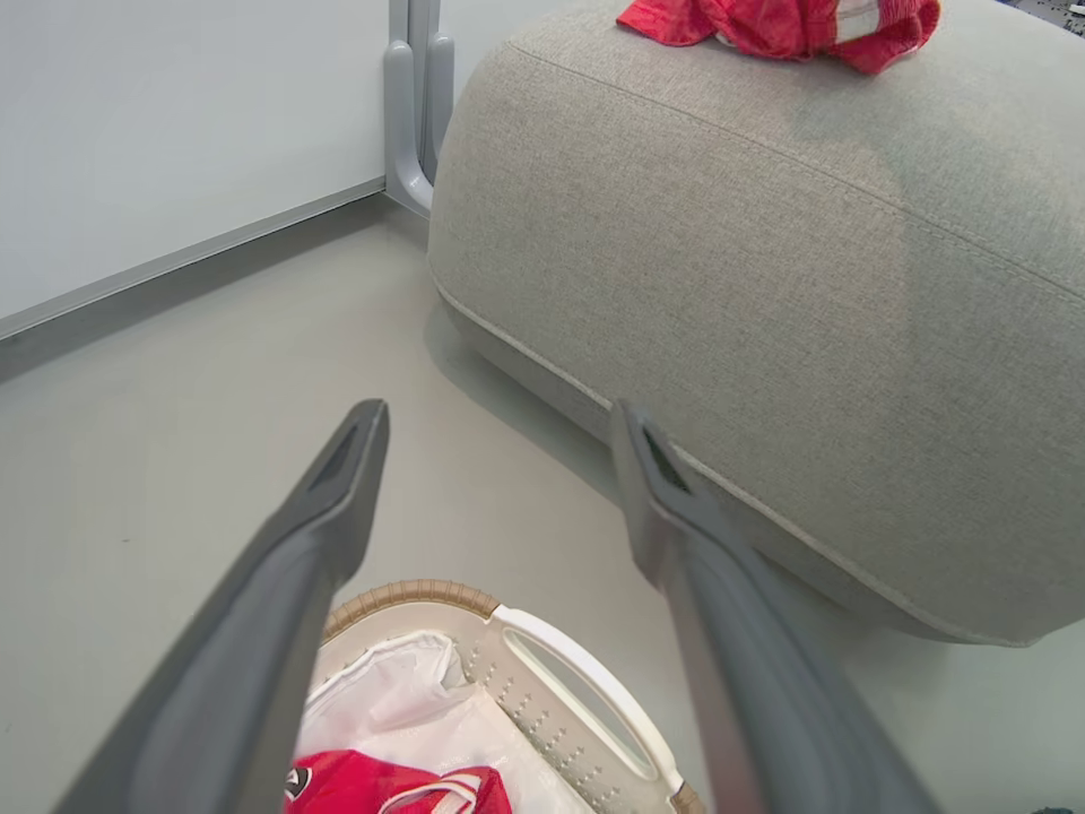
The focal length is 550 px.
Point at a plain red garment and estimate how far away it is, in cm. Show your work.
Location: (867, 32)
Edges: (648, 37), (929, 37)
Size in the image = 929 − 648 = 281 px
Actual size ≈ 16.5 cm
Depth = focal length × actual size ÷ size in the image = 550 × 16.5 ÷ 281 = 32.3 cm
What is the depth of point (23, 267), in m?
0.461
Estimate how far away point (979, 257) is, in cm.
27.3
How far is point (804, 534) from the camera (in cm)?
38.4
